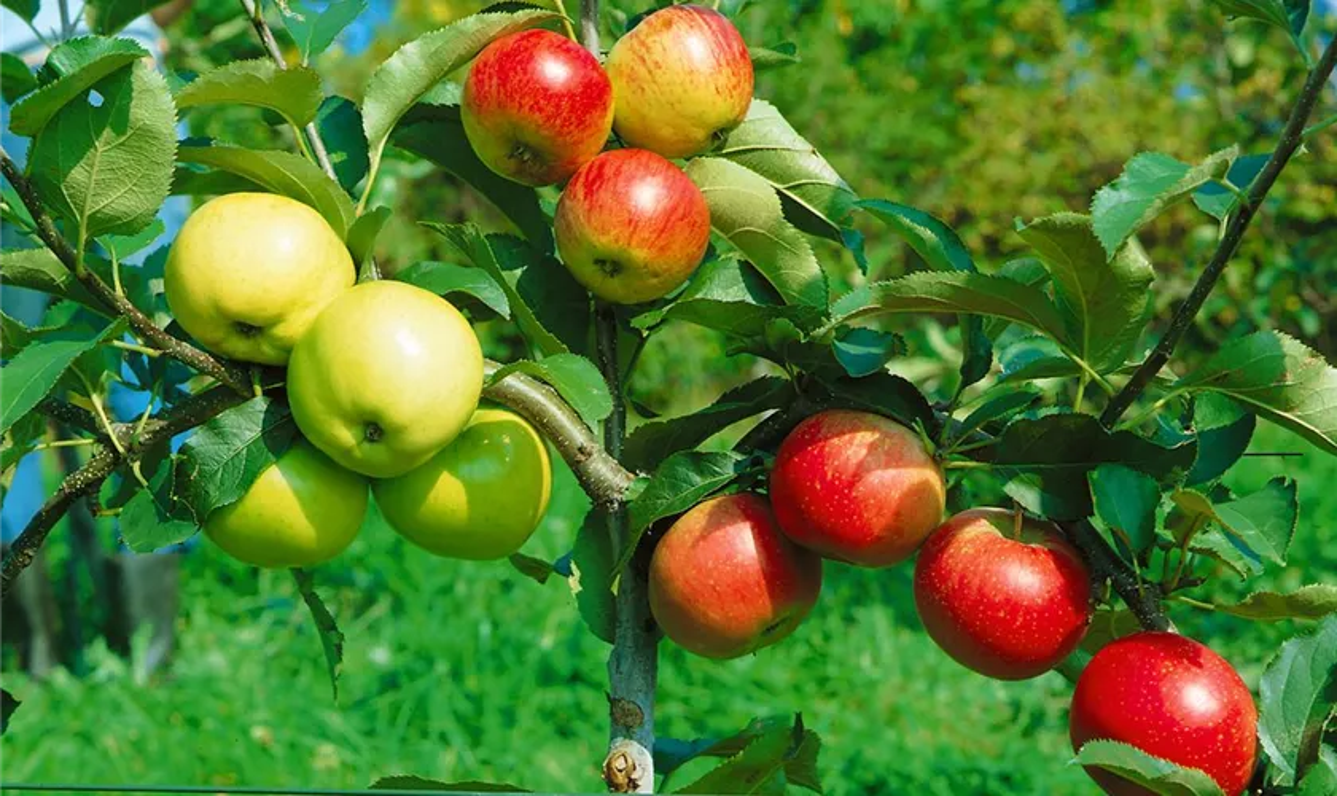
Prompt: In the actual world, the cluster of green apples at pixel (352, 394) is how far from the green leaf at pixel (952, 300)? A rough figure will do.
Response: 227 millimeters

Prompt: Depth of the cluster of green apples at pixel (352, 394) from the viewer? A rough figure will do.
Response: 837 millimeters

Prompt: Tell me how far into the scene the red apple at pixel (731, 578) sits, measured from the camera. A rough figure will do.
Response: 903 millimeters

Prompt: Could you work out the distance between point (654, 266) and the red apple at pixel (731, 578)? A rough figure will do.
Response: 130 millimeters

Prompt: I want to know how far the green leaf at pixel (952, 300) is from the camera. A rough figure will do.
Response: 846 millimeters

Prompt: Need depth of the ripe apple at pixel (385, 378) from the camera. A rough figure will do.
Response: 840 millimeters

